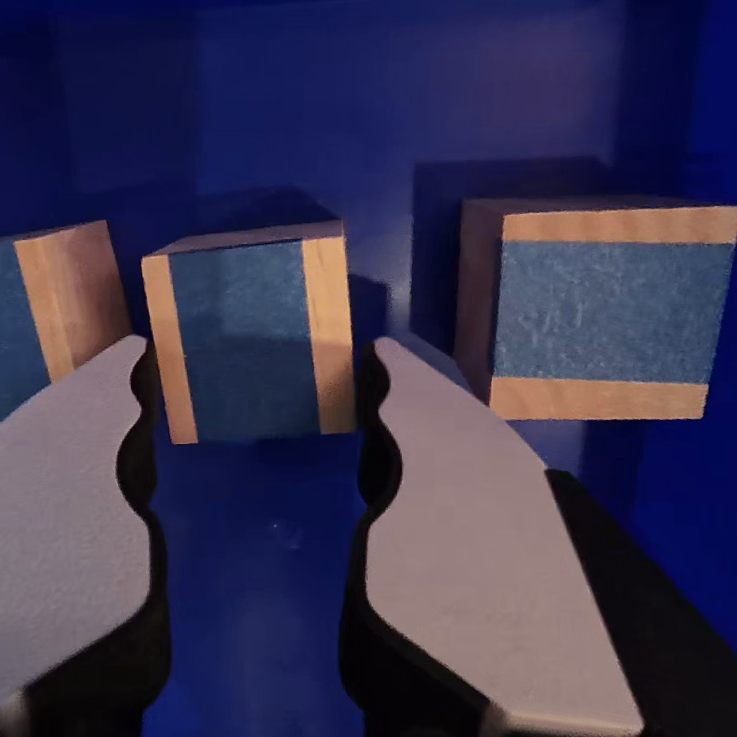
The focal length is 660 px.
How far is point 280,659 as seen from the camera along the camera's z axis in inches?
7.69

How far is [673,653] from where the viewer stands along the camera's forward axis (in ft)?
0.243

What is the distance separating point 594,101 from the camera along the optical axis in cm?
15.3

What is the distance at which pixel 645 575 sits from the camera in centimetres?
8.3

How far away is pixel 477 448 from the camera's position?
101 millimetres

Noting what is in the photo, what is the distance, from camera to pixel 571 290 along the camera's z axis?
124 mm

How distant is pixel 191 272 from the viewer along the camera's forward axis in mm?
120

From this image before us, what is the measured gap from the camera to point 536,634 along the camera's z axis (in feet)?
0.240
